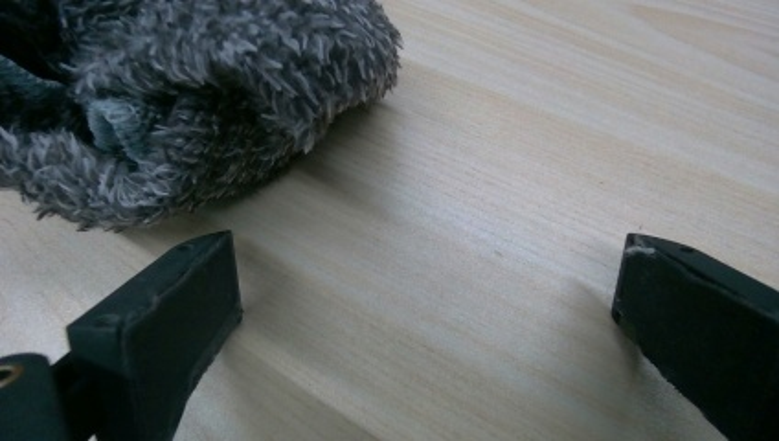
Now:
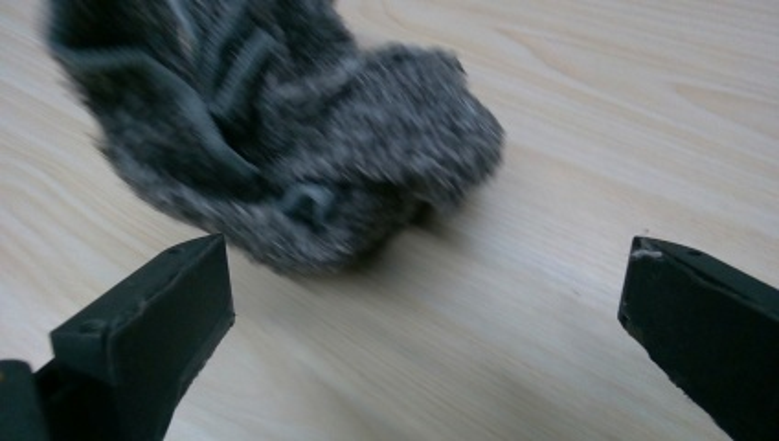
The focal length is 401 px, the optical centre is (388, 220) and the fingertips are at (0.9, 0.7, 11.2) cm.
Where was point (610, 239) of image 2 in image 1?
[546, 187]
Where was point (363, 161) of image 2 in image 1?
[160, 53]
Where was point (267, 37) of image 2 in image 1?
out of view
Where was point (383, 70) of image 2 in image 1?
out of view
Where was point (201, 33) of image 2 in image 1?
out of view
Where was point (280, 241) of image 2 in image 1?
[69, 181]
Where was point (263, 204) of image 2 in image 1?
[52, 132]
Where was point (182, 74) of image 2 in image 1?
out of view
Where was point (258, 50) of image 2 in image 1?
out of view
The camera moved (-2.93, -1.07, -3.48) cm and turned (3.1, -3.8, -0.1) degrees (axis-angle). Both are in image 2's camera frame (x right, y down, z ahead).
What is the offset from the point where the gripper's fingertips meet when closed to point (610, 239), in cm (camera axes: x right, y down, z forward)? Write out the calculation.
Match in image 1: (546, 187)
Lens distortion: small
Corrected for the turn = (546, 187) rotated by (-3.1, 3.8, 0.1) degrees = (577, 208)
Shift in x = 577 - 610 = -33 px
Pixels from centre = 577 - 388 = 189 px
Depth = (focal length * move right - pixels from centre * move ahead) / shift = (401 * (-2.93) - 189 * (-3.48)) / (-33) = (-1174.93 - (-657.72)) / (-33) = -517.21 / (-33) = 15.7 cm
Right of the camera = (x - centre x) * depth / focal length = (610 - 388) * 15.7 / 401 = 8.7 cm
Down from the camera = (y - centre y) * depth / focal length = (239 - 220) * 15.7 / 401 = 0.7 cm
From the fingertips = (right, down, depth) - fingertips = (8.7, 0.7, 15.7) - (0.9, 0.7, 11.2) = (7.8, 0.0, 4.5) cm
Between the fingers? no
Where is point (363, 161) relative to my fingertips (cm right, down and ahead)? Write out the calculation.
Match in image 1: (160, 53)
Lens distortion: small
Corrected for the turn = (160, 53) rotated by (-3.1, 3.8, 0.1) degrees = (198, 83)
Shift in x = 198 - 363 = -165 px
Pixels from centre = 198 - 388 = -190 px
Depth = (focal length * move right - pixels from centre * move ahead) / shift = (401 * (-2.93) - (-190) * (-3.48)) / (-165) = (-1174.93 - 661.2) / (-165) = -1836.13 / (-165) = 11.1 cm
Right of the camera = (x - centre x) * depth / focal length = (363 - 388) * 11.1 / 401 = -0.7 cm
Down from the camera = (y - centre y) * depth / focal length = (161 - 220) * 11.1 / 401 = -1.6 cm
From the fingertips = (right, down, depth) - fingertips = (-0.7, -1.6, 11.1) - (0.9, 0.7, 11.2) = (-1.6, -2.3, -0.1) cm
Between the fingers? no
